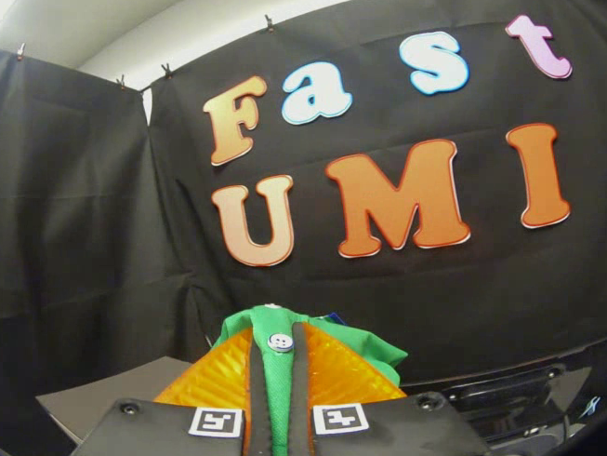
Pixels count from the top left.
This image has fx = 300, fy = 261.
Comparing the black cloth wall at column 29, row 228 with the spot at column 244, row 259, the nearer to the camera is the black cloth wall at column 29, row 228.
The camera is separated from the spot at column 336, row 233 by 89.4 cm.
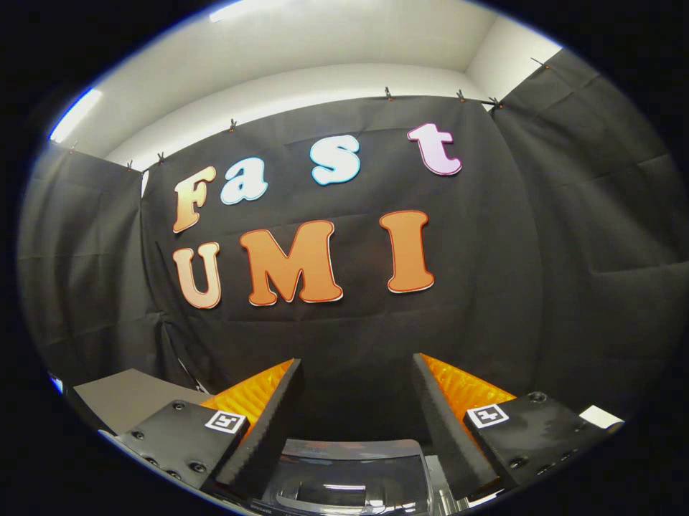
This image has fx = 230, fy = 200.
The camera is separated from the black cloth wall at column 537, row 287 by 70.3 cm.
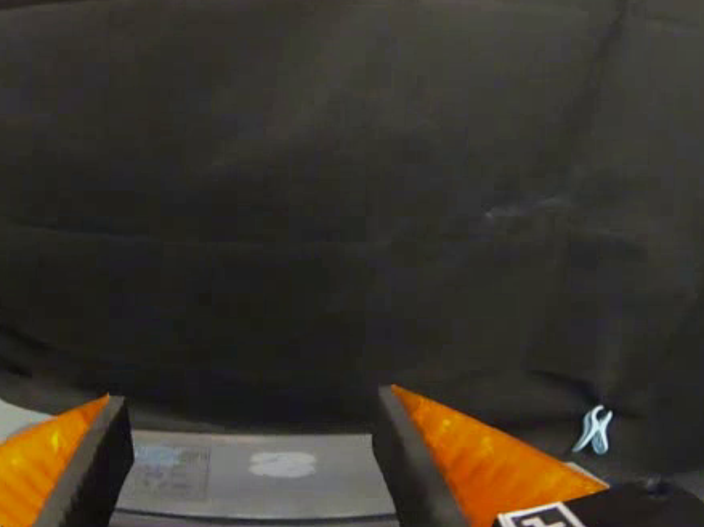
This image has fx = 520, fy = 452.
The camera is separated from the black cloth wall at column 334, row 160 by 65.7 cm.
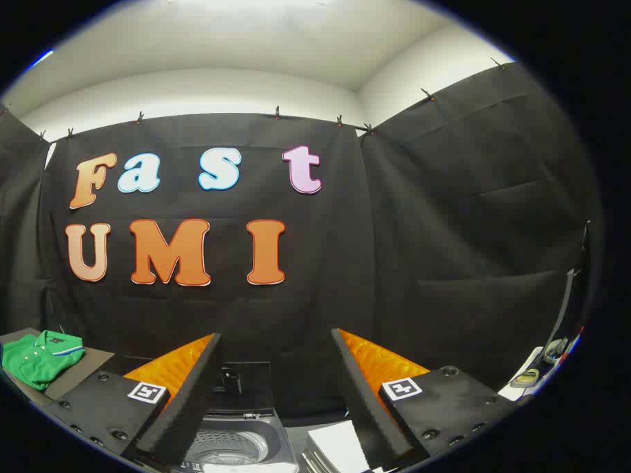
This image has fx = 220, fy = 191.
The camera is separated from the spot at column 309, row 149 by 120.5 cm.
